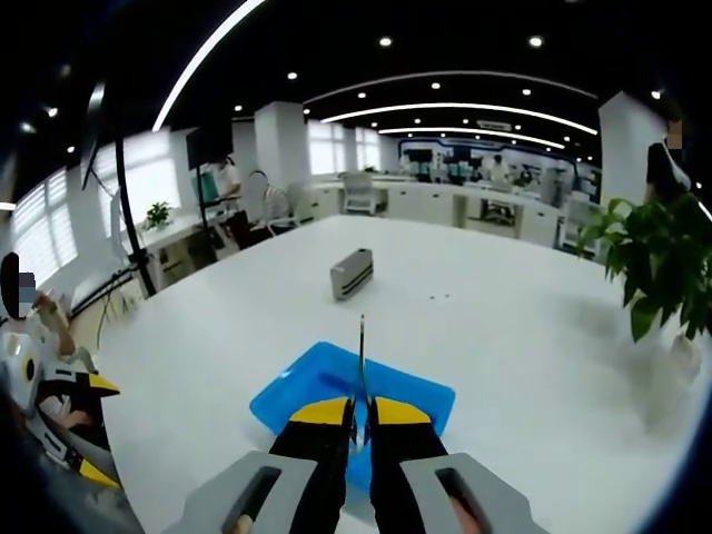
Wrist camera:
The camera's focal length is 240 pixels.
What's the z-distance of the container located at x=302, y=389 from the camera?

around 10.0 inches

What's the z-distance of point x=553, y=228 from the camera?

around 67.5 inches

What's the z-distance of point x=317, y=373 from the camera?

around 10.9 inches

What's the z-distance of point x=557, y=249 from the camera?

around 69.2 inches

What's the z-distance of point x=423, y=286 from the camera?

around 19.2 inches

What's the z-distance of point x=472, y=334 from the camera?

around 13.5 inches

